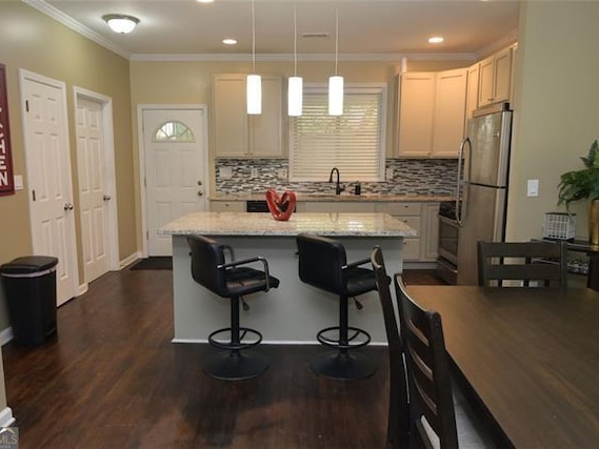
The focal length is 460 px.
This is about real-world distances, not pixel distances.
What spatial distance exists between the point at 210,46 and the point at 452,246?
141 inches

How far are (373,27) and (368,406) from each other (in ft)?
11.8

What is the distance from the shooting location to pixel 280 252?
3.20 metres

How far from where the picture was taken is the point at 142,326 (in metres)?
3.63

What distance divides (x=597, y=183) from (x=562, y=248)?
113 cm

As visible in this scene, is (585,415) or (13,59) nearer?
(585,415)

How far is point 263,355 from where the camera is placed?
10.1ft

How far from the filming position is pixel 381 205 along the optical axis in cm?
545

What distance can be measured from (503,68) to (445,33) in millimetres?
811

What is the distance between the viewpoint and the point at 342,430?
227 centimetres

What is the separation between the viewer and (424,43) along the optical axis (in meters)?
5.19

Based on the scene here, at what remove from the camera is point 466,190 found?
4.44m

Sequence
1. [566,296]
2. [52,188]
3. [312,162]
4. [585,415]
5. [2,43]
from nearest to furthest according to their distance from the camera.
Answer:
1. [585,415]
2. [566,296]
3. [2,43]
4. [52,188]
5. [312,162]

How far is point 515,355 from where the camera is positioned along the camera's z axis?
1.42m

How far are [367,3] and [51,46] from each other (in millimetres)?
2771

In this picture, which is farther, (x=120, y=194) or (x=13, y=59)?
(x=120, y=194)

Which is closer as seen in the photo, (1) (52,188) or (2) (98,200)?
(1) (52,188)

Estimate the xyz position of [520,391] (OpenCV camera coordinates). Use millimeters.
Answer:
(578, 438, 1206)

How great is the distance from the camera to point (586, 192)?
3.13m

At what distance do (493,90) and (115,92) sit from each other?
416 centimetres

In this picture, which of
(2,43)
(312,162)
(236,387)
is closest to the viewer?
(236,387)

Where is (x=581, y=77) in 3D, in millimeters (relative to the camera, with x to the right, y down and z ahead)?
(1992, -1041, 3266)

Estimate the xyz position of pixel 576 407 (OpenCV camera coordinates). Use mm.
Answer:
(679, 450, 1135)
